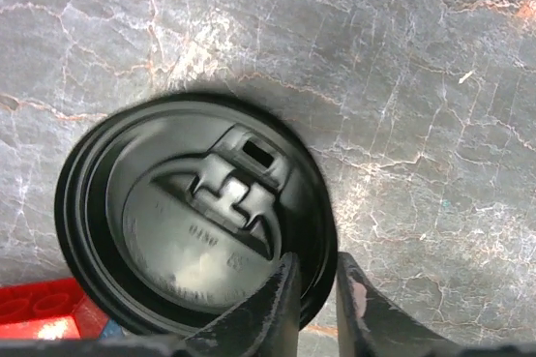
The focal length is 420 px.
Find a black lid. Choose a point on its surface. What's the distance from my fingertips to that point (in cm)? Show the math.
Where the fingertips would meet: pixel (316, 263), depth ≈ 14.9 cm
Black lid: pixel (191, 190), depth ≈ 17.1 cm
Ahead = object depth − fingertip depth = 17.1 − 14.9 = 2.2 cm
Right of the fingertips ≈ -5.2 cm
Down from the fingertips ≈ -2.7 cm
Total distance = √(ahead² + right² + down²) = √(2.2² + (-5.2)² + (-2.7)²) = 6.3 cm
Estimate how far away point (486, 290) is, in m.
0.211
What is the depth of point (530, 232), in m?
0.202
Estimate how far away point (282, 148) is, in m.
0.169
